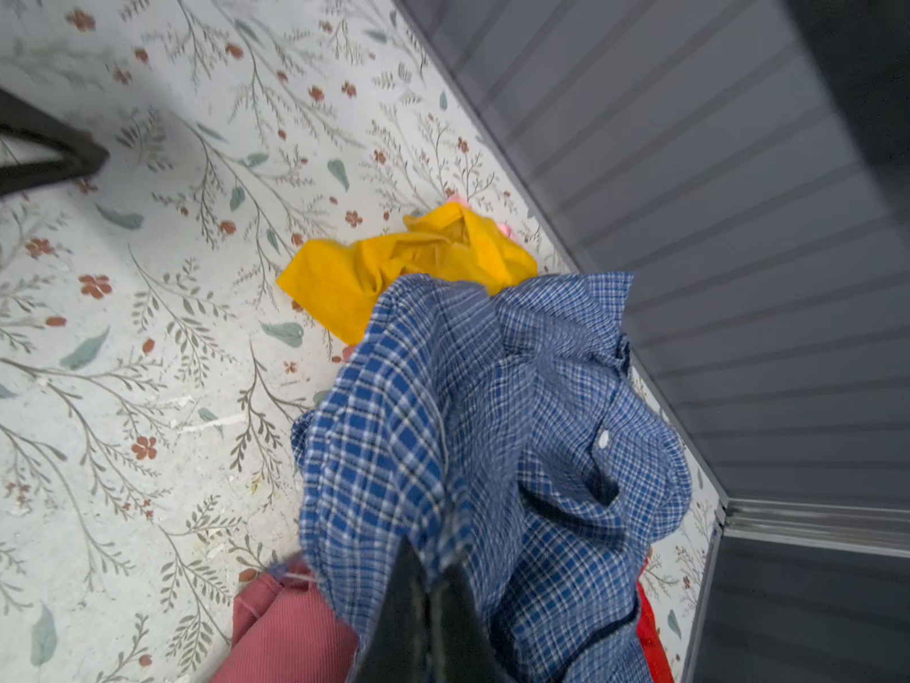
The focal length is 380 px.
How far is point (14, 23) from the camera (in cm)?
26.6
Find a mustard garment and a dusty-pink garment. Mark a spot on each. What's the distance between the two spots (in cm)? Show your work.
Mustard garment: pixel (454, 245), depth ≈ 31.7 cm
Dusty-pink garment: pixel (291, 641), depth ≈ 21.6 cm
Offset across the image ≈ 25.1 cm
Depth offset = 31.7 − 21.6 = 10.1 cm
Distance = √(offset across the image² + depth offset²) = √(25.1² + 10.1²) = 27.1 cm
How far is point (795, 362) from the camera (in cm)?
45.7
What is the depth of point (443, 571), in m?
0.075
